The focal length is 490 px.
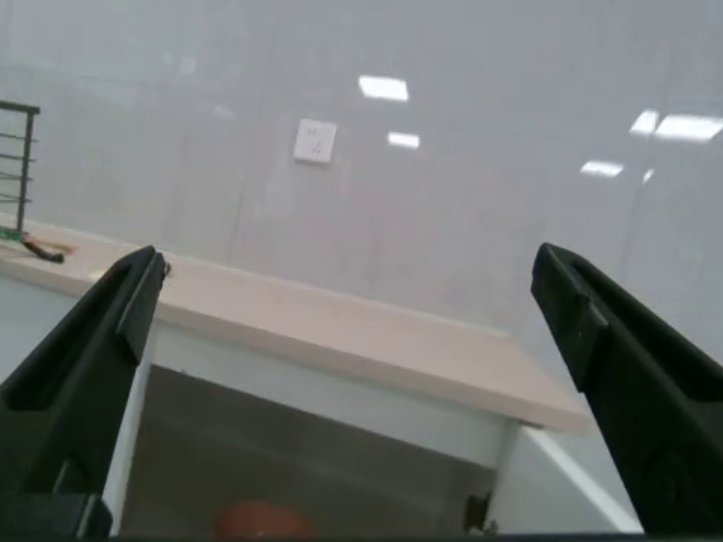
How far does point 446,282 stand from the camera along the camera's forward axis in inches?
39.24

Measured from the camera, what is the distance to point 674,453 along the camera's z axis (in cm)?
8.0

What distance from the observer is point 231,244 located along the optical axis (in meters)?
1.078

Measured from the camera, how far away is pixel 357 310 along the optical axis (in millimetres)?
773

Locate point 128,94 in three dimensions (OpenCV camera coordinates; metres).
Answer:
(-0.548, -0.418, 1.123)

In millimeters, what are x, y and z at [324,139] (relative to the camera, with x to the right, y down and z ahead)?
(-78, -275, 1039)

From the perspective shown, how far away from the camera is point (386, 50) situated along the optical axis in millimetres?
1012

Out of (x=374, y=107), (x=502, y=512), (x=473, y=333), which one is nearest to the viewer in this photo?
(x=502, y=512)

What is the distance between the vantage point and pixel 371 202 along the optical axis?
1023 millimetres

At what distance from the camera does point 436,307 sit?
1.000 metres

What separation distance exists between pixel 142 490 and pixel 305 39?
91.0cm

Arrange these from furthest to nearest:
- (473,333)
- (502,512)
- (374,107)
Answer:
(374,107)
(473,333)
(502,512)

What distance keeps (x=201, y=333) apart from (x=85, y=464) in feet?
1.330

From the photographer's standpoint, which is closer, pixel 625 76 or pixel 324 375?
pixel 324 375

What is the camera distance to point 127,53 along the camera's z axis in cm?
112.2

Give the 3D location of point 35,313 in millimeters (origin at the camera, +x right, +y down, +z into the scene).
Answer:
(-363, 48, 521)

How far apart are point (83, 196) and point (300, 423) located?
760 mm

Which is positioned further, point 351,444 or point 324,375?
point 351,444

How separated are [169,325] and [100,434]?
41.8 centimetres

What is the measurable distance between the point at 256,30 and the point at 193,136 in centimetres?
26.8

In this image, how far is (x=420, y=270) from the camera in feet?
3.299

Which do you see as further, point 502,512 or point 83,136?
point 83,136

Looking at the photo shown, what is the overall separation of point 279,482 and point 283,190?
0.579m
